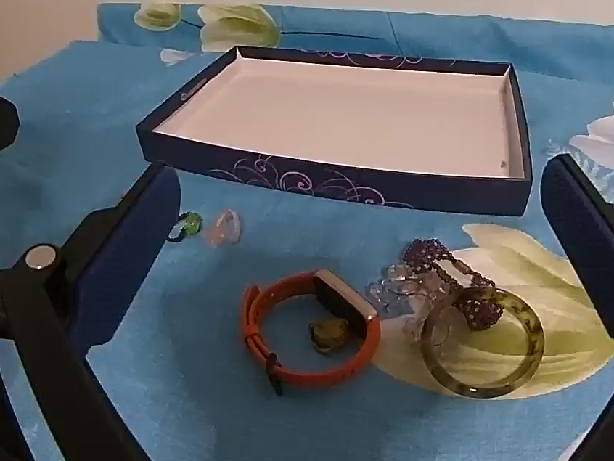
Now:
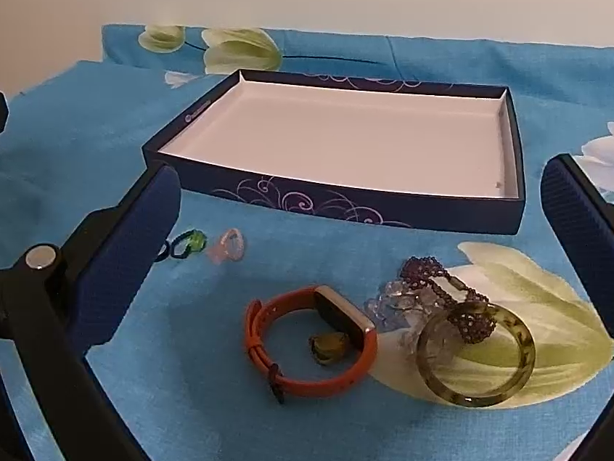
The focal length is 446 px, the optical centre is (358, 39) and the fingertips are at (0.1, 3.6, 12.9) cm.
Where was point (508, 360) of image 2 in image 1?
[516, 348]
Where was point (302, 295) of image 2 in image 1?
[301, 279]
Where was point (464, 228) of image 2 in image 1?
[468, 209]
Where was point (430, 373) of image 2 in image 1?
[435, 362]
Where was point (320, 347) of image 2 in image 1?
[320, 335]
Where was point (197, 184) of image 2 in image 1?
[192, 164]
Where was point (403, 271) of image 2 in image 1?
[406, 255]
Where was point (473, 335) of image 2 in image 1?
[479, 321]
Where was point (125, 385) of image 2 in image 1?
[119, 376]
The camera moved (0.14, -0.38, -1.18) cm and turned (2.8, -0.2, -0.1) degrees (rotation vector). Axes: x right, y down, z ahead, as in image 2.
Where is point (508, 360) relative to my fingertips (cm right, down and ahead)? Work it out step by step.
Match in image 1: (516, 348)
Lens distortion: too large to triangulate
Depth ≈ 17.5 cm
Right of the camera ≈ 7.7 cm
Down from the camera ≈ 16.4 cm
From the fingertips = (right, down, depth) - fingertips = (7.7, 16.4, 17.5) - (0.1, 3.6, 12.9) = (7.6, 12.8, 4.6) cm
Would closing now pinch that exact spot? no
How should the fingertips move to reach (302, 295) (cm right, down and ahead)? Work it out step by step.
Match in image 1: (301, 279)
Lens distortion: too large to triangulate
Depth ≈ 21.3 cm
Right of the camera ≈ -3.1 cm
Down from the camera ≈ 13.9 cm
From the fingertips = (right, down, depth) - fingertips = (-3.1, 13.9, 21.3) - (0.1, 3.6, 12.9) = (-3.2, 10.3, 8.4) cm
Would closing now pinch that exact spot? no
